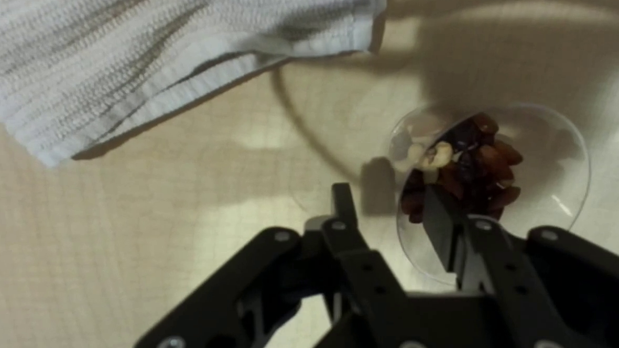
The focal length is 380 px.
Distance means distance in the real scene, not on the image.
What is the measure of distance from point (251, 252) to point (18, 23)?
13.8 cm

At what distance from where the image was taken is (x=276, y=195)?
22.4cm

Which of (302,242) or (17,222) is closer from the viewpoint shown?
(302,242)

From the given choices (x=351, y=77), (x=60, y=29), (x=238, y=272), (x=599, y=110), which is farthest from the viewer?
(x=599, y=110)

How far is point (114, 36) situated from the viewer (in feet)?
0.533

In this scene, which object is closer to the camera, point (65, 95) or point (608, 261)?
point (608, 261)

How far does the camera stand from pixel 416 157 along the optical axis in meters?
0.190

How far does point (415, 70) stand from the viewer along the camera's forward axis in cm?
20.5

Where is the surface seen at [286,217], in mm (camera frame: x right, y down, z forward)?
(-13, 26, 231)

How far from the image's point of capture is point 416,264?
10.13 inches

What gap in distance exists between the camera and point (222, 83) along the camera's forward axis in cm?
18.4

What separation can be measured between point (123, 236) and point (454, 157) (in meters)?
0.186

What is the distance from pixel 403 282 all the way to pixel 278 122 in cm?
14.4

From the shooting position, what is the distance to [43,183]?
20.4cm

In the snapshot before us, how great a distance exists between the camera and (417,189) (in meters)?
0.198

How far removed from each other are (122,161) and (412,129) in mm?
158

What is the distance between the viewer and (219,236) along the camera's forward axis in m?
0.230

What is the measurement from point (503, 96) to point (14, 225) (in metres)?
0.278

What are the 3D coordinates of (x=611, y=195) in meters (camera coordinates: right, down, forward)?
(0.208, 0.015, 0.259)

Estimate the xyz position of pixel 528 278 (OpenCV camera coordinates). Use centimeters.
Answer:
(5.4, 2.5, 9.3)

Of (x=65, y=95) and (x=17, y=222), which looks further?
(x=17, y=222)

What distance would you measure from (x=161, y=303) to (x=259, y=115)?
0.137 m

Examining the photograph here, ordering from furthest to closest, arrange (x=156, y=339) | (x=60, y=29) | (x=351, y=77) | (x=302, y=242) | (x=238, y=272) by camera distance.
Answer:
(x=351, y=77) → (x=60, y=29) → (x=302, y=242) → (x=238, y=272) → (x=156, y=339)
